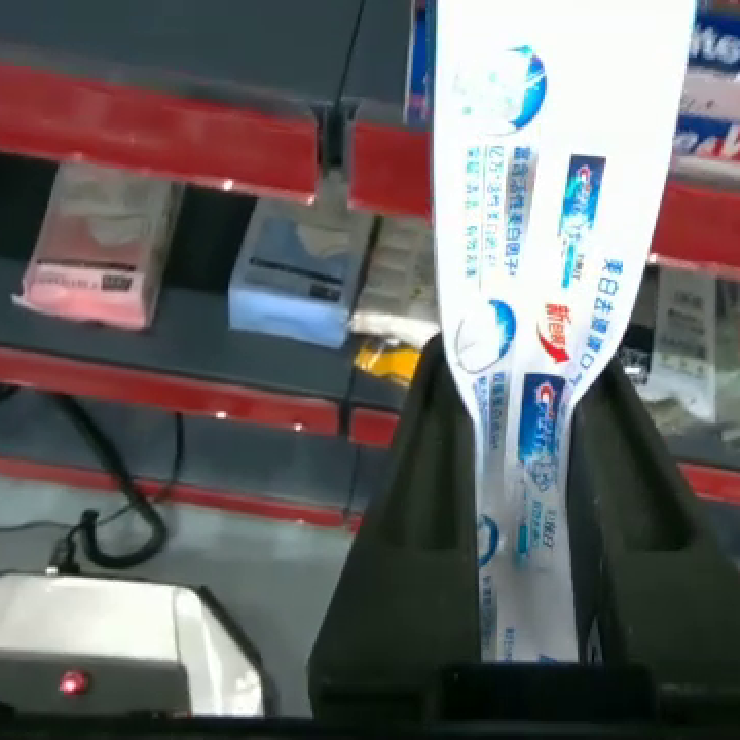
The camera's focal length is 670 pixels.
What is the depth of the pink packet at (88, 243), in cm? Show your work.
Physical span ~ 11.9 cm
Opposite edges: (40, 232), (163, 260)
Apparent span = sqrt((163 - 40)**2 + (260 - 232)**2) = 126 px
Distance = focal length * physical span / apparent span = 670 * 11.9 / 126 = 63.3 cm
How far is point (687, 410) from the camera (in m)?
0.612
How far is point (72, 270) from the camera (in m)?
0.640
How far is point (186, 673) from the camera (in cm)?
82.6
